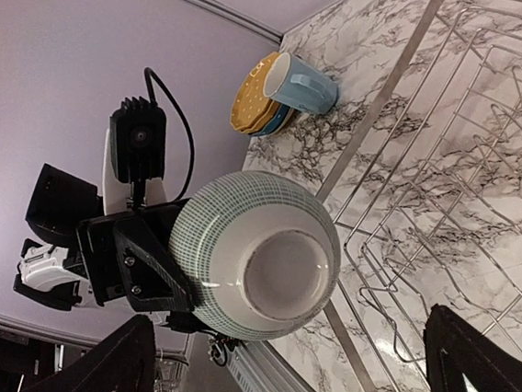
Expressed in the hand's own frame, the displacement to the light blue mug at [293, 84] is 0.015 m to the right, 0.003 m up and 0.431 m forward.
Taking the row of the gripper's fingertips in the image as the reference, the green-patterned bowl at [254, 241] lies above it.
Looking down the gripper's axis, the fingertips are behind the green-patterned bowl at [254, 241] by 0.060 m.
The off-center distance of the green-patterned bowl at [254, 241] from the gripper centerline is 0.016 m to the left.
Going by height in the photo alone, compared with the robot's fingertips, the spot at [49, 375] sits lower.
